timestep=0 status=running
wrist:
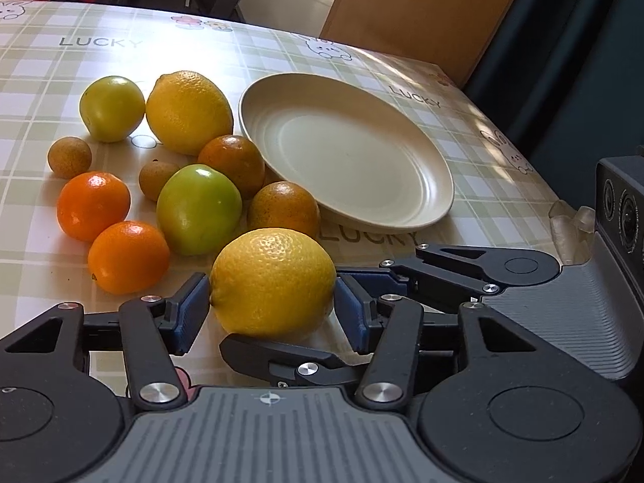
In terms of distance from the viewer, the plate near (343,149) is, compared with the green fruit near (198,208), farther.
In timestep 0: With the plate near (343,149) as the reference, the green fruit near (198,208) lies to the left in the picture.
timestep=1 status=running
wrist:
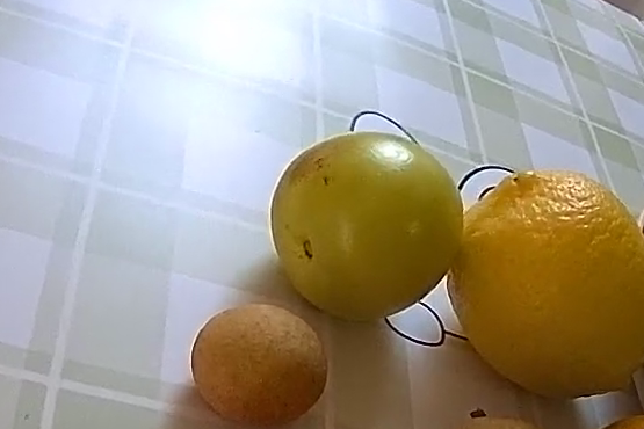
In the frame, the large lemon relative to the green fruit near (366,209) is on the right.
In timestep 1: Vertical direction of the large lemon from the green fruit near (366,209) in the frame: down
